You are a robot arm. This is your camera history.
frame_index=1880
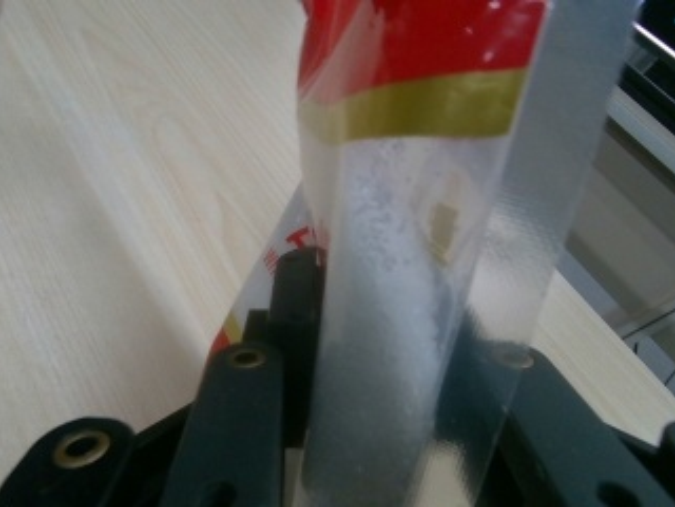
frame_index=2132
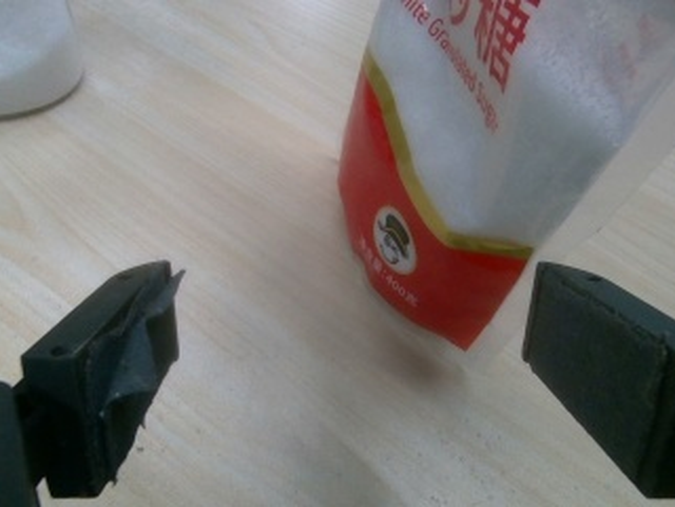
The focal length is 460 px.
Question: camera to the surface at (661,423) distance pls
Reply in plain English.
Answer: Looks like 6.9 cm.

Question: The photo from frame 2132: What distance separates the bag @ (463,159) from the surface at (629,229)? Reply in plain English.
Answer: Looks like 17.0 cm.

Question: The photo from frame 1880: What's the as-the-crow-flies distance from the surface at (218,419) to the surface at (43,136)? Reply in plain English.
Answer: The distance is about 22.2 cm.

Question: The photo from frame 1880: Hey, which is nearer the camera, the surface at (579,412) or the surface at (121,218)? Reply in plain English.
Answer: The surface at (579,412) is in front.

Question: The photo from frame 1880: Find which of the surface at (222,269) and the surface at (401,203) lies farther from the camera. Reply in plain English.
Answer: It would be the surface at (222,269).

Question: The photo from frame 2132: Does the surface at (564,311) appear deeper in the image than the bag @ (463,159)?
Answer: no

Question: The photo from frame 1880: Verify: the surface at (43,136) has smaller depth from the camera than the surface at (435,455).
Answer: no

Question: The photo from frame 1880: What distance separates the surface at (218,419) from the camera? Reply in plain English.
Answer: 6.0 cm from the camera.

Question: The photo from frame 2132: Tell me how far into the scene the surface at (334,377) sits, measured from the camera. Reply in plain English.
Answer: About 15.6 cm from the camera.

